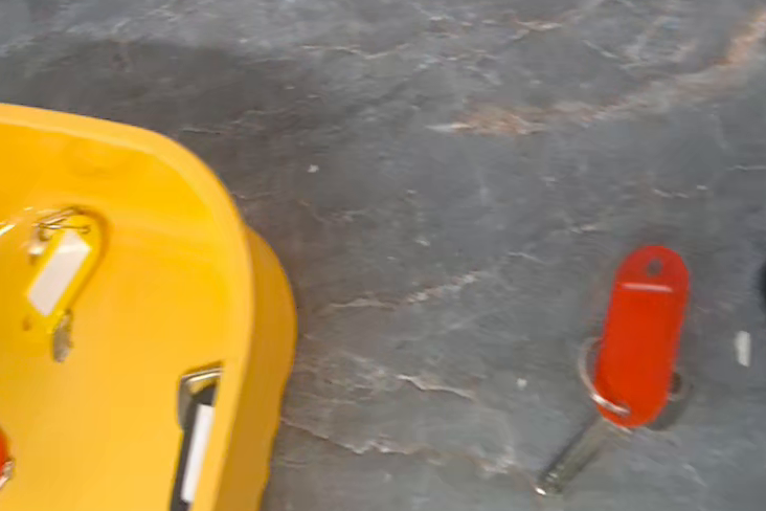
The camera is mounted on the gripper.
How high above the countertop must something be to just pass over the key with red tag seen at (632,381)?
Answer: 17 mm.
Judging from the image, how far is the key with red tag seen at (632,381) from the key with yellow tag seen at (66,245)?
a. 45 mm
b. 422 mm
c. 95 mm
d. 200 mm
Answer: d.
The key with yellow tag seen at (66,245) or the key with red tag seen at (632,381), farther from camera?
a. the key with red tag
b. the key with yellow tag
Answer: b.
